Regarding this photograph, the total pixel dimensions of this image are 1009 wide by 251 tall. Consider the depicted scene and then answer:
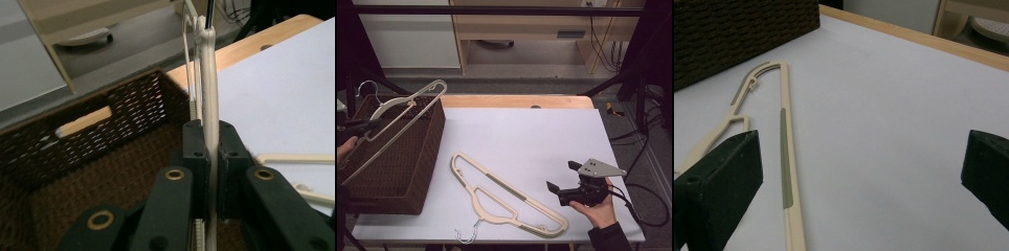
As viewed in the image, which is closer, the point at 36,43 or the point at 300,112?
the point at 300,112

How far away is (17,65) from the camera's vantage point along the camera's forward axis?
1225mm

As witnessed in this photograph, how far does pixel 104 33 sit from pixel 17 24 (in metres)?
0.741

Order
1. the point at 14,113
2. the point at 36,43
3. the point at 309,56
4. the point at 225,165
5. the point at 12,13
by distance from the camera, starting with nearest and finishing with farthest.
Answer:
the point at 225,165
the point at 309,56
the point at 12,13
the point at 36,43
the point at 14,113

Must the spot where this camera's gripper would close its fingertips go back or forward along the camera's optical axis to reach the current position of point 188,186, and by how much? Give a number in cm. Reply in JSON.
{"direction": "back", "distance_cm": 4.6}

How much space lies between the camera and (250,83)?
481 millimetres

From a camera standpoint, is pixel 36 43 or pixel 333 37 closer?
pixel 333 37

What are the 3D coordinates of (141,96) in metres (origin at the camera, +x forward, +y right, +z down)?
(0.364, -0.040, -0.046)

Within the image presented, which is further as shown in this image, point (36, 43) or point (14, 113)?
point (14, 113)

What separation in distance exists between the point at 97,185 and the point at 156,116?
0.149 meters

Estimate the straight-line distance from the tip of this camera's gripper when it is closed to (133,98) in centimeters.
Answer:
26.0

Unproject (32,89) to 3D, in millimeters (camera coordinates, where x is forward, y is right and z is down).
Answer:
(1345, -764, -206)

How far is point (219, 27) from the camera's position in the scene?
184.6 centimetres

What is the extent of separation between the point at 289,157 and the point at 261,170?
0.324 m

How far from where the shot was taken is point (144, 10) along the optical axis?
144.3 cm

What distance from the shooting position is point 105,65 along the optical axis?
5.458 feet

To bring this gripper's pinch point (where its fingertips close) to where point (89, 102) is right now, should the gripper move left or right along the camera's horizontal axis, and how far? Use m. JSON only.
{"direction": "left", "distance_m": 0.124}

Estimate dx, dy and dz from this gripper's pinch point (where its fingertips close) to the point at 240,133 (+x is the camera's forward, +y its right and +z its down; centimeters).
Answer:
(28.4, 11.2, 0.6)

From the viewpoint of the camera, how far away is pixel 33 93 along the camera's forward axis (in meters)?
1.362

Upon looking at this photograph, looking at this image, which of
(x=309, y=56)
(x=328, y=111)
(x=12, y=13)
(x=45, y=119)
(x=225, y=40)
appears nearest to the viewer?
(x=45, y=119)

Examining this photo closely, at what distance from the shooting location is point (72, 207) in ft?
1.112

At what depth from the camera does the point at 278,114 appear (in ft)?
1.364

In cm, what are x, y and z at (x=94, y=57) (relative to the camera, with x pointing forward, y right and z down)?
(173.8, -54.1, -50.5)

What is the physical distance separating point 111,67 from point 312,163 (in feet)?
4.964

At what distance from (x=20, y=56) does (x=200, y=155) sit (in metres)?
1.407

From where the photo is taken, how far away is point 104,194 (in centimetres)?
34.4

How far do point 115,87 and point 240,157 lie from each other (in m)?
0.277
